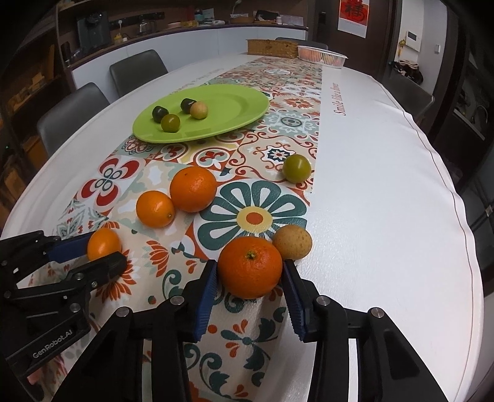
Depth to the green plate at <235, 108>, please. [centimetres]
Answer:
About 27.2 cm.
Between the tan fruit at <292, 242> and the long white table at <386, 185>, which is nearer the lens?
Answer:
The tan fruit.
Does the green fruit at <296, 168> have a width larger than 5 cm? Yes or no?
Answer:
No.
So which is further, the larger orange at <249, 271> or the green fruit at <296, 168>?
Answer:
The green fruit.
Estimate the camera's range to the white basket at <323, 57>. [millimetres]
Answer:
About 632 mm.
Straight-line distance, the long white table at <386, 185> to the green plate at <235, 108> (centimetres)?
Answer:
About 24.7 cm.
